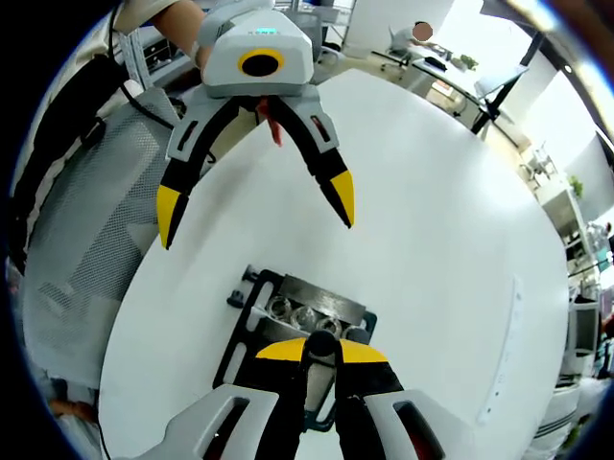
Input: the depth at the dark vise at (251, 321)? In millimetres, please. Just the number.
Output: 195
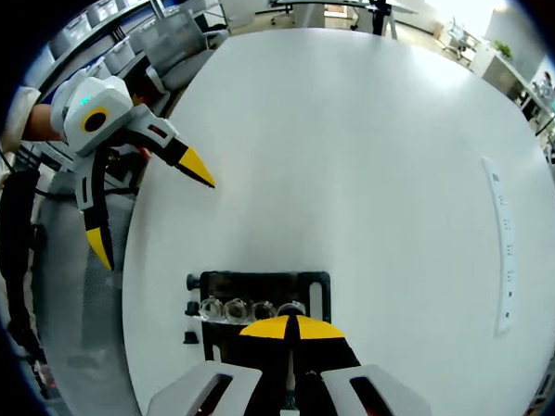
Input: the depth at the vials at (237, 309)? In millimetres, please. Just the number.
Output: 135
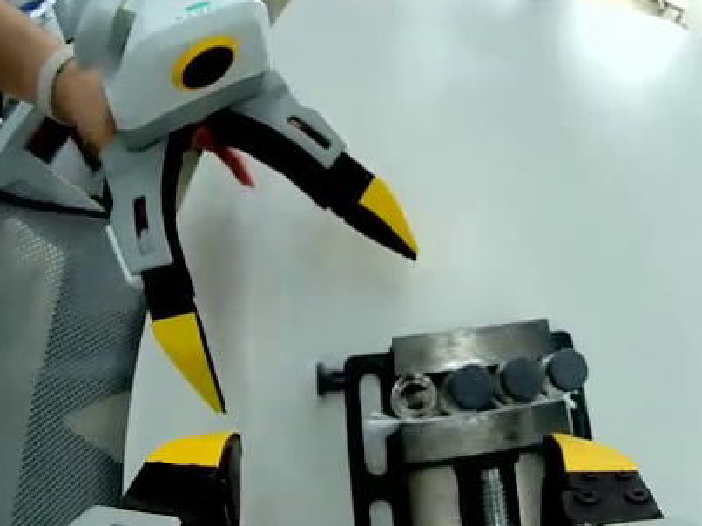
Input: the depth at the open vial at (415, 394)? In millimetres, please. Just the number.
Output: 155
